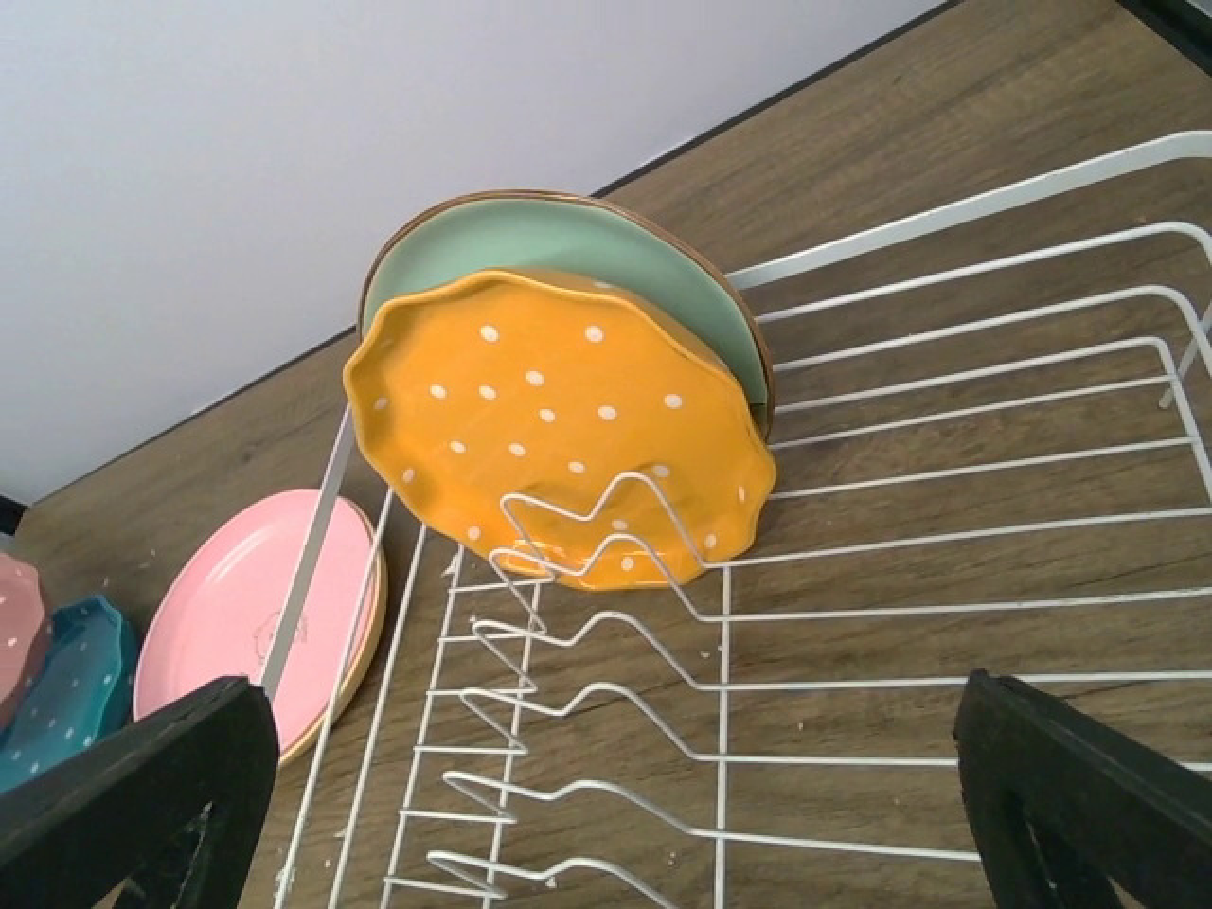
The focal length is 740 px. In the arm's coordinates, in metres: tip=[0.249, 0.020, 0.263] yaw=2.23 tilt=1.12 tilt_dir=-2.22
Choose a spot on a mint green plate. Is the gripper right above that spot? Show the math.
Mint green plate: at (569, 247)
Spot straight below the gripper: (920, 889)
Gap right in the image ≈ -0.060 m
Gap up in the image ≈ 0.211 m
Image right, in the arm's axes = (cos(yaw), sin(yaw)) = (cos(2.23), sin(2.23)) = (-0.612, 0.790)
Image up, in the arm's axes = (-sin(yaw), cos(yaw)) = (-0.790, -0.612)
Move = gap right × image right + gap up × image up = -0.060 × (-0.612, 0.790) + 0.211 × (-0.790, -0.612) = (-0.130, -0.177) m
Target = tip + move = (0.249, 0.020) + (-0.130, -0.177) = (0.119, -0.157) m
Length of the move = √((-0.130)² + (-0.177)²) = 0.220 m
Lined up (within 0.02 m)? 0.220 ≥ 0.02, so no
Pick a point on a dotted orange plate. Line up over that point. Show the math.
Dotted orange plate: at (559, 438)
Spot straight below the gripper: (920, 889)
Gap right in the image ≈ -0.103 m
Gap up in the image ≈ 0.176 m
Image right, in the arm's axes = (cos(yaw), sin(yaw)) = (cos(2.23), sin(2.23)) = (-0.612, 0.790)
Image up, in the arm's axes = (-sin(yaw), cos(yaw)) = (-0.790, -0.612)
Move = gap right × image right + gap up × image up = -0.103 × (-0.612, 0.790) + 0.176 × (-0.790, -0.612) = (-0.076, -0.189) m
Target = tip + move = (0.249, 0.020) + (-0.076, -0.189) = (0.173, -0.169) m
Length of the move = √((-0.076)² + (-0.189)²) = 0.204 m
Lined up already (within 0.02 m)? 0.204 ≥ 0.02, so no
